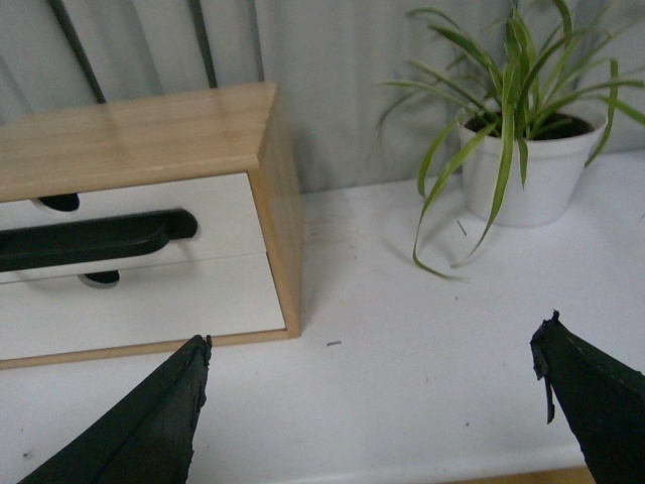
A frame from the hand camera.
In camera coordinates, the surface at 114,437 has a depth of 0.067 metres.
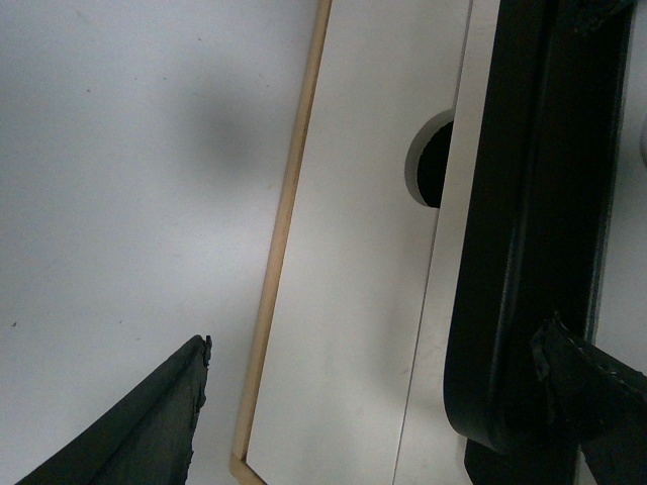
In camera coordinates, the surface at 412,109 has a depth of 0.176 metres.
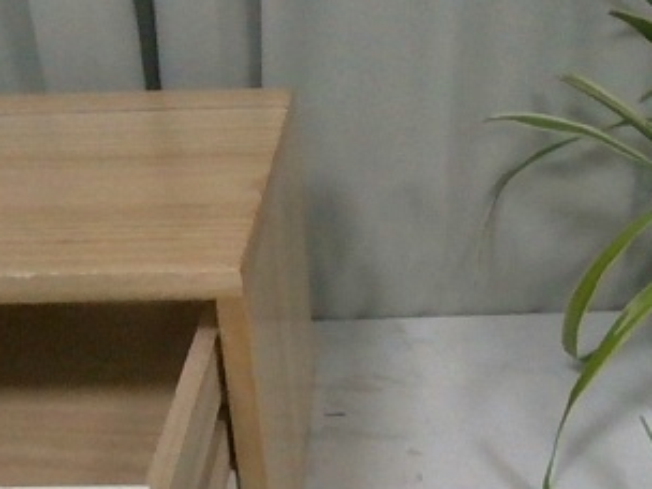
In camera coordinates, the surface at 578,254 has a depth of 0.668 metres.
